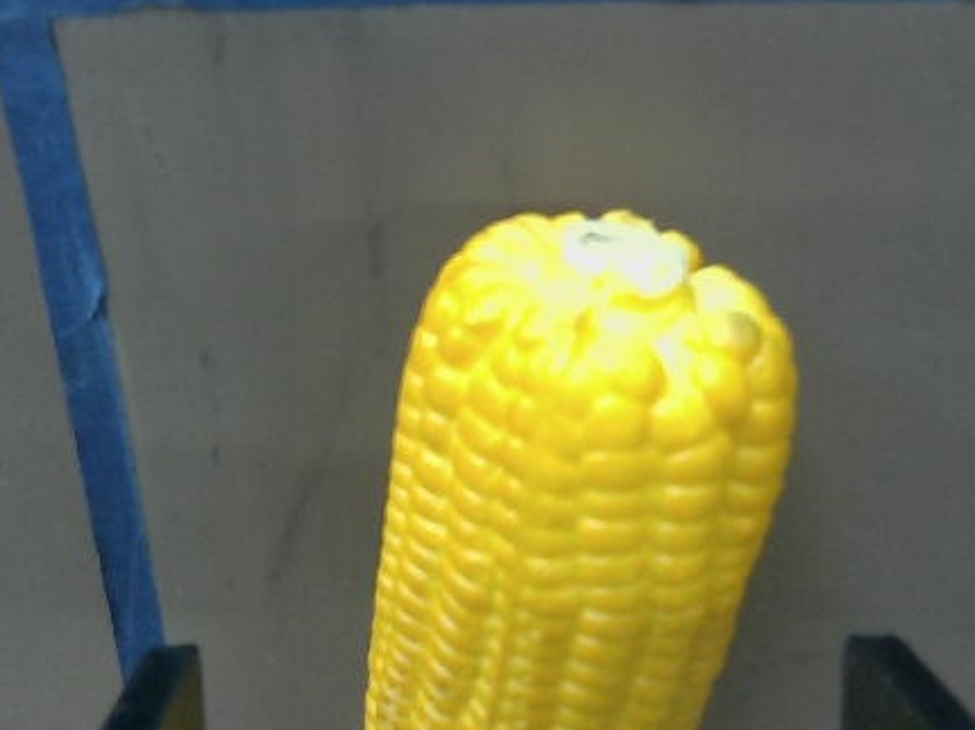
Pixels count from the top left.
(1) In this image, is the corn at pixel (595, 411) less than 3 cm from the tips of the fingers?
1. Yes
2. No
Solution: 2.
